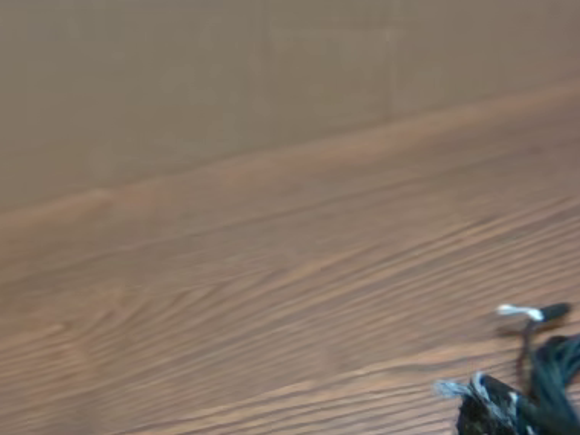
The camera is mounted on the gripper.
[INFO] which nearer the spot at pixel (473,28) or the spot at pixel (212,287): The spot at pixel (212,287)
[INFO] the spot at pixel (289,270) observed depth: 40.8 cm
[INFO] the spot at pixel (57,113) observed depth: 54.4 cm
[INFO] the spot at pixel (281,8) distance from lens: 56.6 cm
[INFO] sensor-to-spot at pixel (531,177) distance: 49.3 cm
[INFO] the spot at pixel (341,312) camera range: 36.1 cm
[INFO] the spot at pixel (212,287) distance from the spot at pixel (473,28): 47.7 cm
